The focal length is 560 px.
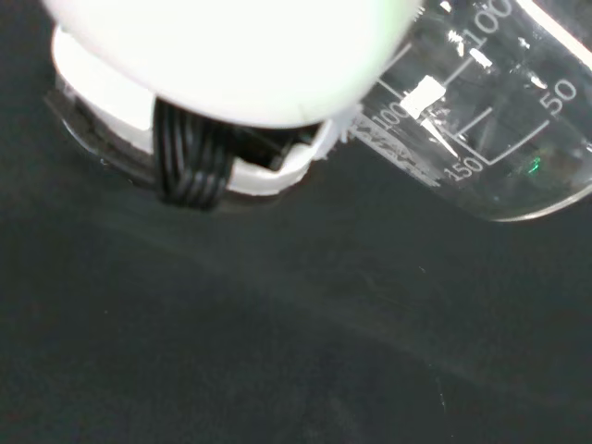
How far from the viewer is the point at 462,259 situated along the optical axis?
0.325 metres

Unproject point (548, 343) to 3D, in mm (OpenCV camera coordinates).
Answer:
(148, 72, 338)

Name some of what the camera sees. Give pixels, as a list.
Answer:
- held beaker [481,103]

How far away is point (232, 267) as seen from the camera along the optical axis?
0.263m

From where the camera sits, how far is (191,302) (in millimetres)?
250

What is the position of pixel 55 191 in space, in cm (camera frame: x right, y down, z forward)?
(-10.1, -1.3, 23.7)

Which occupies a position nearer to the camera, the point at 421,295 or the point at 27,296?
the point at 27,296

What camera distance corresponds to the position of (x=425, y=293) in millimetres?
307

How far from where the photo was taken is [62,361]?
0.222m

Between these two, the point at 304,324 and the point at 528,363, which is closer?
the point at 304,324

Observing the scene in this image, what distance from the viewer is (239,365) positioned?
252 millimetres

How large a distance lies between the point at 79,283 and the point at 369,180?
158mm

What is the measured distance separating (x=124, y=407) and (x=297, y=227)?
0.114m

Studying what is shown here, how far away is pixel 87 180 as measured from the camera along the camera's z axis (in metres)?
0.243

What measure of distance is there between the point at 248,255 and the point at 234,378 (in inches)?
2.22

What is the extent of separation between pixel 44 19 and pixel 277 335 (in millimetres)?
176

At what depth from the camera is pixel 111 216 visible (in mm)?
244

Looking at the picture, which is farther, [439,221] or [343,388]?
[439,221]
